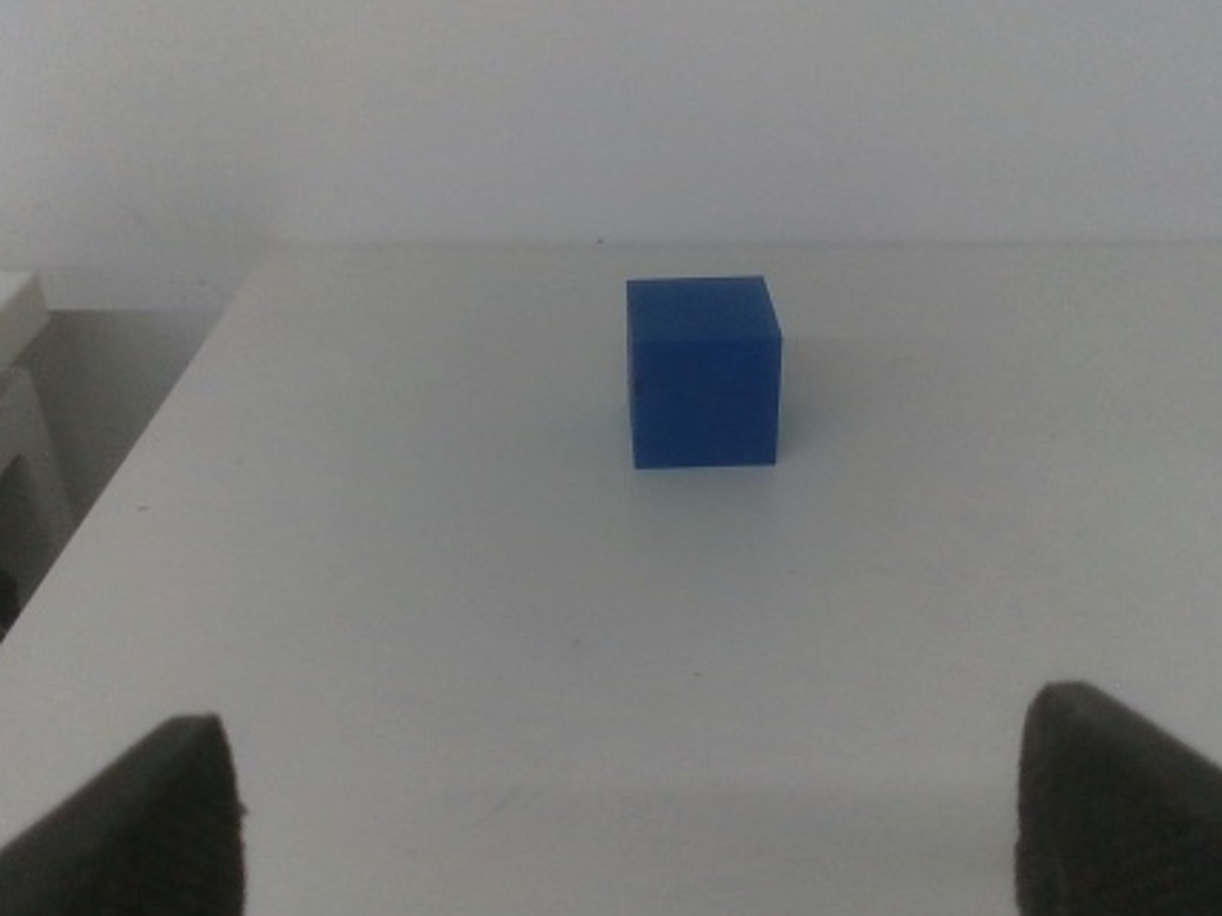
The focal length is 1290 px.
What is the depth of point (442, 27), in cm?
58.9
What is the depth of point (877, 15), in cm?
57.1
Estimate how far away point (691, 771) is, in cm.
33.3
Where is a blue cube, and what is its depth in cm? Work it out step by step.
Location: (702, 319)
Edges: (701, 278), (708, 463)
Apparent size = sqrt((708 - 701)^2 + (463 - 278)^2) = 185 px
Real size ≈ 6.6 cm
Distance = focal length * real size / apparent size = 1290 * 6.6 / 185 = 46.0 cm
